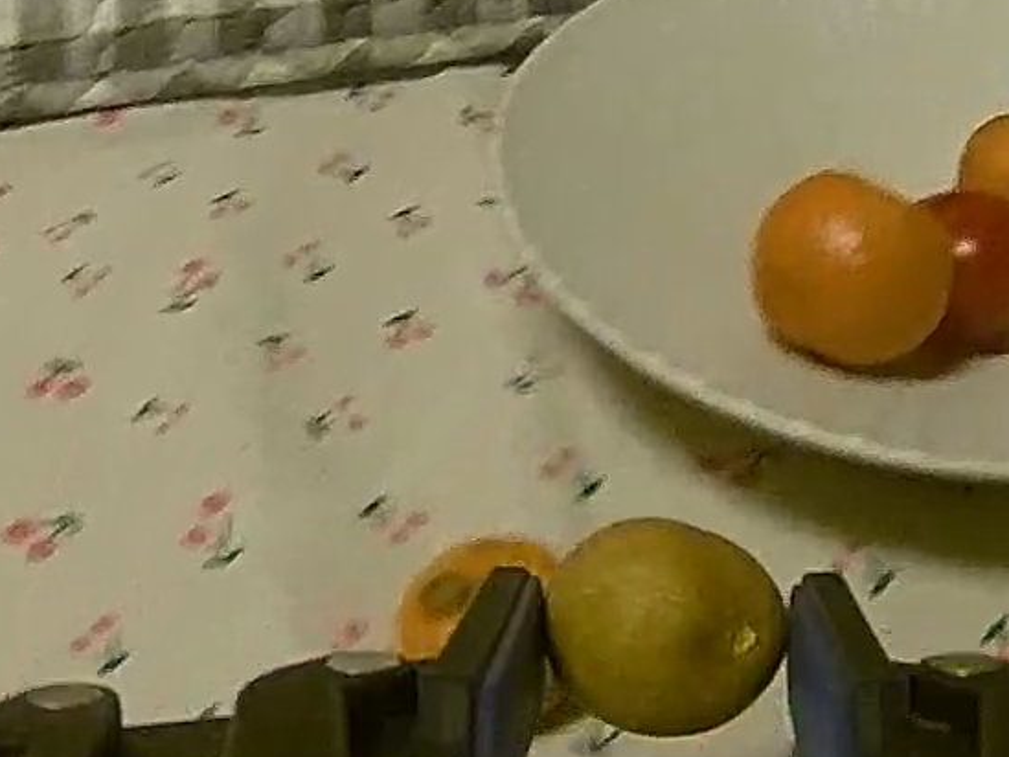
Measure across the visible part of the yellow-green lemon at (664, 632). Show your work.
True span ≈ 2.5 cm
Edge pixels: (664, 519), (664, 737)
Apparent span = 737 − 519 = 218 px
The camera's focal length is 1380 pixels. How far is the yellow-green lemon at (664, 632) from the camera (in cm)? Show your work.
Distance = focal length × true span / apparent span = 1380 × 2.5 / 218 = 15.8 cm
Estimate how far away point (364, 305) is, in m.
0.33
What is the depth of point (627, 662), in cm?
14.8
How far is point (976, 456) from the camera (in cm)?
24.2
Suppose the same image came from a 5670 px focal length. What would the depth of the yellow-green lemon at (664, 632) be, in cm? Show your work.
Distance = focal length × true span / apparent span = 5670 × 2.5 / 218 = 65.0 cm
